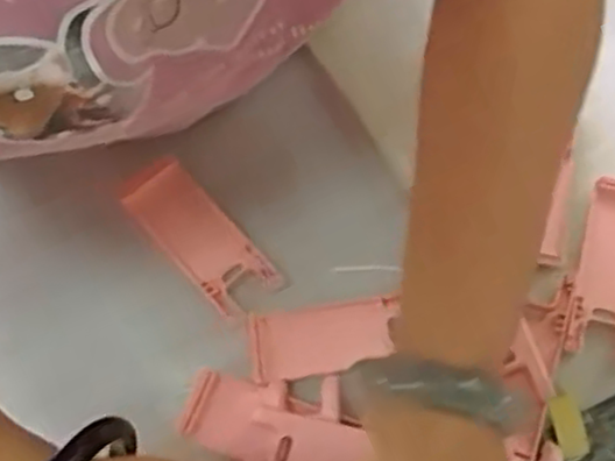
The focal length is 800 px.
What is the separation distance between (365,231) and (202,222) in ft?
0.31

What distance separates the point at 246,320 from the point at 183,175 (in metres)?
0.10

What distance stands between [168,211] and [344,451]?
0.17 m

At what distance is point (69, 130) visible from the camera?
0.30 meters

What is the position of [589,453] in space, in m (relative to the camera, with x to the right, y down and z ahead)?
(0.152, 0.121, 0.413)

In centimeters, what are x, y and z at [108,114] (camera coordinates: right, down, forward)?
(-6.9, -4.2, 30.2)

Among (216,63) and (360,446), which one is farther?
(360,446)

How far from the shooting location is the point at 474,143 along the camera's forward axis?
1.016 feet

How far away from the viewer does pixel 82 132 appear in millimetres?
306

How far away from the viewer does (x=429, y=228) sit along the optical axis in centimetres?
31.1

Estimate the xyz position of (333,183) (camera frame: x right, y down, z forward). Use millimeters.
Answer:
(17, -28, 478)

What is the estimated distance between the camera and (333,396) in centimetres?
42.7

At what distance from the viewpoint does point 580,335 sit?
0.42 m

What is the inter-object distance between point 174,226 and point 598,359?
0.822 feet

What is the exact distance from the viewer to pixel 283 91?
0.50 meters

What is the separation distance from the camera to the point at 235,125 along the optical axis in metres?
0.50

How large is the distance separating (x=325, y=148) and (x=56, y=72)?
0.765 ft

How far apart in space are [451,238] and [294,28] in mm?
112

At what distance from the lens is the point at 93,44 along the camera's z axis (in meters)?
0.27
